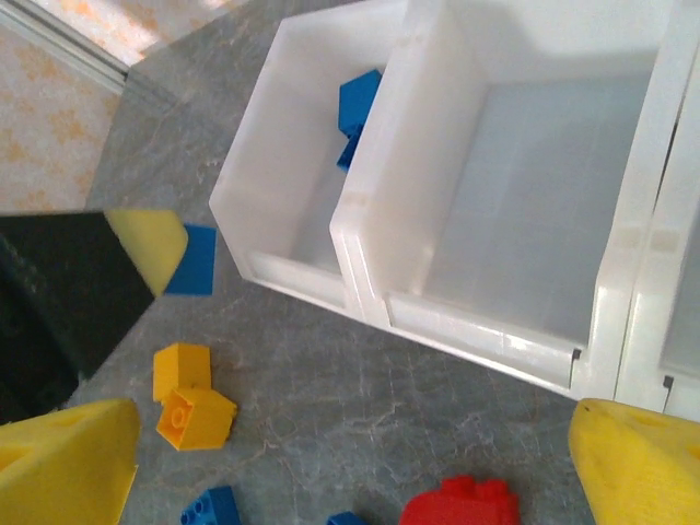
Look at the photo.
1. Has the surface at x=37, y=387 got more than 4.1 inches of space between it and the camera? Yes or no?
yes
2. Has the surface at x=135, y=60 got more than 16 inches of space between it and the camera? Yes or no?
yes
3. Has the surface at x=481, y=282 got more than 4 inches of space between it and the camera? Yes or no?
yes
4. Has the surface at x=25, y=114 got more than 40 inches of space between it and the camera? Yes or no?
no
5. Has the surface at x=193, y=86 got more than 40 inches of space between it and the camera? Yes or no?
no
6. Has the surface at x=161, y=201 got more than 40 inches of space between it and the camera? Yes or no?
no
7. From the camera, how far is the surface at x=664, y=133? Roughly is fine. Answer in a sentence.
In this image, the depth of the surface at x=664, y=133 is roughly 5 inches.
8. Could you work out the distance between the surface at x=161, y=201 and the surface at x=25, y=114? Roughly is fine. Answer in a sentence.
The straight-line distance between the surface at x=161, y=201 and the surface at x=25, y=114 is 13 inches.
